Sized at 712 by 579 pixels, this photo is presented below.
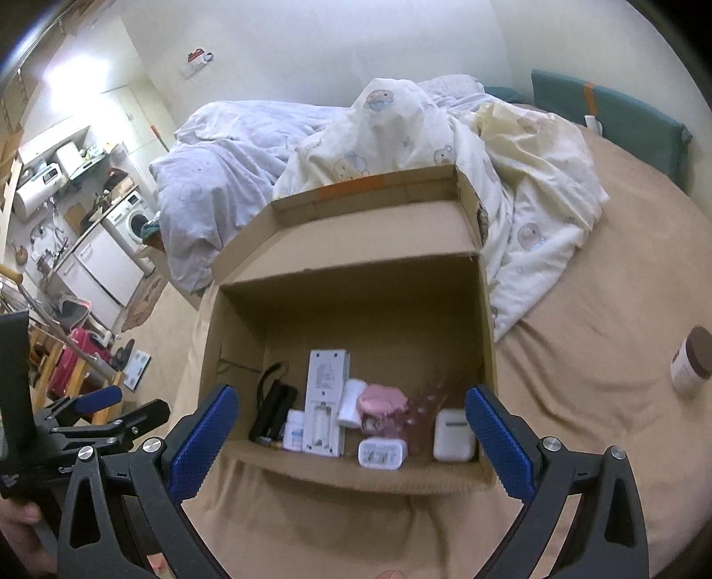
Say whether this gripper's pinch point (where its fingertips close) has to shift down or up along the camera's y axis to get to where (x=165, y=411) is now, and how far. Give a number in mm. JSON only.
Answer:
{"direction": "down", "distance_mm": 38}

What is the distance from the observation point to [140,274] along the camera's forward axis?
219.3 cm

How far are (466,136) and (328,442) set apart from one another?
1.559ft

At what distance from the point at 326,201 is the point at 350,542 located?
0.435 meters

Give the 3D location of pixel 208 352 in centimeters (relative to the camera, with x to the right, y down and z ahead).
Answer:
(-15.9, 4.8, 26.8)

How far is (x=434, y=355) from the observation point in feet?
0.920

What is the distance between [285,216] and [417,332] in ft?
0.900

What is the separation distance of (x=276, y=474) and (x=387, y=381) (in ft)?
0.564

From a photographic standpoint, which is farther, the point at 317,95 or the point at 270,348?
the point at 317,95

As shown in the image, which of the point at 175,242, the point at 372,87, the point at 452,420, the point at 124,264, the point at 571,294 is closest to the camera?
the point at 452,420

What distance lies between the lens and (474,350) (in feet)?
0.872

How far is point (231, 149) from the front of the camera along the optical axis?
2.003ft

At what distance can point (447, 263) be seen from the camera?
216 millimetres

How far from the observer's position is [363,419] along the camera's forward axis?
0.268 meters

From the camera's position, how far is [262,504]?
246 mm

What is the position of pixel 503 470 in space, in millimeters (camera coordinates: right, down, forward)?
(49, 53, 68)

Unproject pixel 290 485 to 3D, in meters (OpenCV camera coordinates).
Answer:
(-0.071, 0.198, 0.257)

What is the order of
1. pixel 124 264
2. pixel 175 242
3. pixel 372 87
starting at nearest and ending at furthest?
pixel 372 87, pixel 175 242, pixel 124 264

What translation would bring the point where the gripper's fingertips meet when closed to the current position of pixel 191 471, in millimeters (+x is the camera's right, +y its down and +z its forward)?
(-53, 15, -65)

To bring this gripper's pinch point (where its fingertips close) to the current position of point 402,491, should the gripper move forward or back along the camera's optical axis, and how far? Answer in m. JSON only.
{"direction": "forward", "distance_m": 0.027}

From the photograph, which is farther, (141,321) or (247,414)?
(141,321)

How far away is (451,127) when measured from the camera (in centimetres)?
35.1

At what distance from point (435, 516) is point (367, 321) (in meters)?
0.229

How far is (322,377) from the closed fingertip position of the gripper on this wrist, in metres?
0.176

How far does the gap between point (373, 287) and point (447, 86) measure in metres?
1.408

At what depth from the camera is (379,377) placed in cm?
29.2

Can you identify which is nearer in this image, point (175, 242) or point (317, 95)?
point (175, 242)
